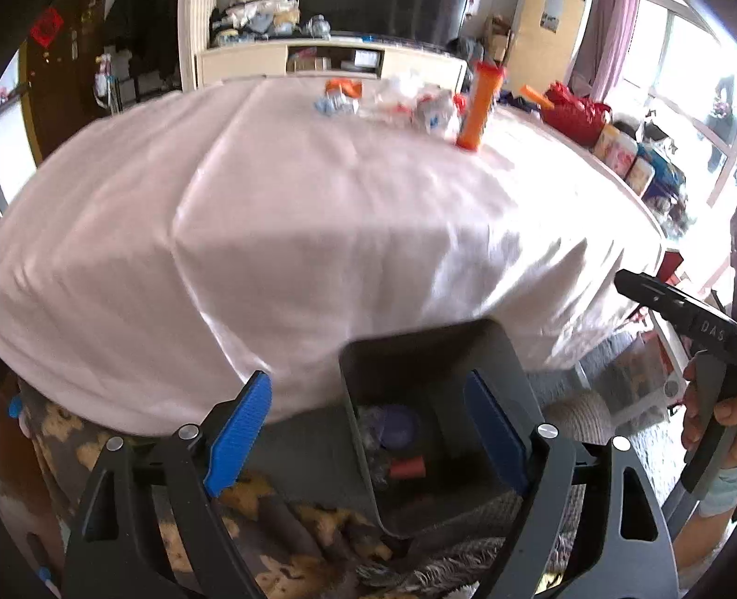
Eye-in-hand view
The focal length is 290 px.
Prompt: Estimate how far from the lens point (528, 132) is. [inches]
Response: 14.8 inches.

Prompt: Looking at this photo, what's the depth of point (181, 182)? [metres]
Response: 0.154 metres.

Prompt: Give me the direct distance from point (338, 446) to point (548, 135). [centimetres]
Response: 66.4 centimetres.

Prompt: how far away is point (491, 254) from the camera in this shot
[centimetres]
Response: 18.7 centimetres.

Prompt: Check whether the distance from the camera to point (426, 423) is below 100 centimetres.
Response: Yes.

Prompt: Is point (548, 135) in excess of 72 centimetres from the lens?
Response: No.

